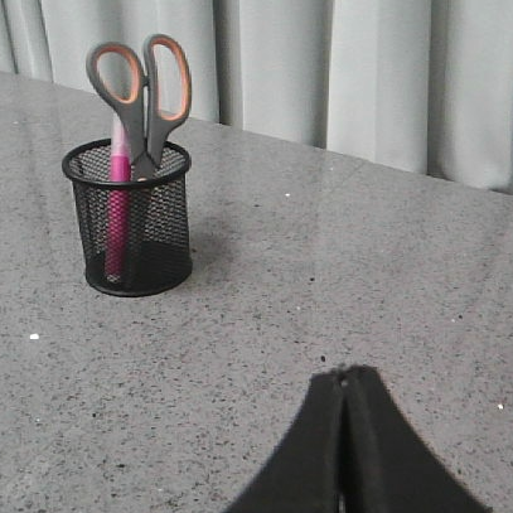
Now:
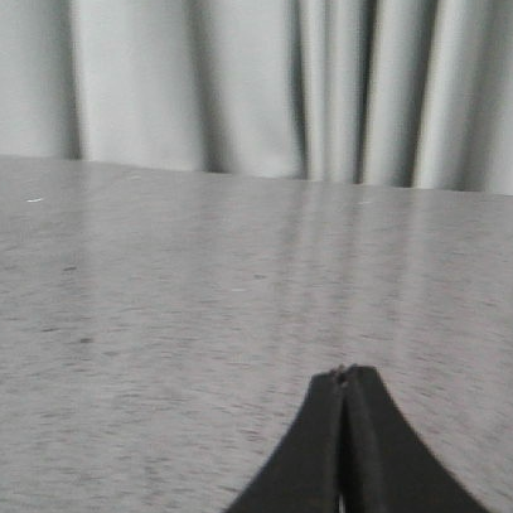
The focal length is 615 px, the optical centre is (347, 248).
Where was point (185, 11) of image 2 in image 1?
[433, 27]
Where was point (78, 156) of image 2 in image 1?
[319, 142]
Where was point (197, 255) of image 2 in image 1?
[407, 282]
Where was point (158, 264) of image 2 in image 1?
[375, 287]
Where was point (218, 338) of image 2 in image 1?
[416, 383]
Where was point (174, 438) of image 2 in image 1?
hidden
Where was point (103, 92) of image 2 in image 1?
[349, 94]
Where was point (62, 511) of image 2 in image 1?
out of view
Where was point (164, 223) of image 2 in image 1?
[383, 238]
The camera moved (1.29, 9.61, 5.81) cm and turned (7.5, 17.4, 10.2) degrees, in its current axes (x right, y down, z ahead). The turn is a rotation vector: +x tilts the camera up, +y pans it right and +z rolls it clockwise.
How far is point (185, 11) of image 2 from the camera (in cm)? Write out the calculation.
In image 1: (433, 27)
Lens distortion: small
Corrected for the turn = (433, 27) rotated by (-7.5, -17.4, -10.2) degrees = (213, 117)
Parallax in y = 117 - 11 = 106 px
Pixels from centre = 117 - 248 = -131 px
Depth = (focal length * move down - pixels from centre * move ahead) / parallax = (615 * 9.61 - (-131) * 5.81) / 106 = (5910.15 - (-761.11)) / 106 = 6671.26 / 106 = 62.9 cm
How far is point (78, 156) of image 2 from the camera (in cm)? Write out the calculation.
In image 1: (319, 142)
Lens distortion: small
Corrected for the turn = (319, 142) rotated by (-7.5, -17.4, -10.2) degrees = (113, 244)
Parallax in y = 244 - 156 = 88 px
Pixels from centre = 244 - 248 = -4 px
Depth = (focal length * move down - pixels from centre * move ahead) / parallax = (615 * 9.61 - (-4) * 5.81) / 88 = (5910.15 - (-23.24)) / 88 = 5933.39 / 88 = 67.4 cm
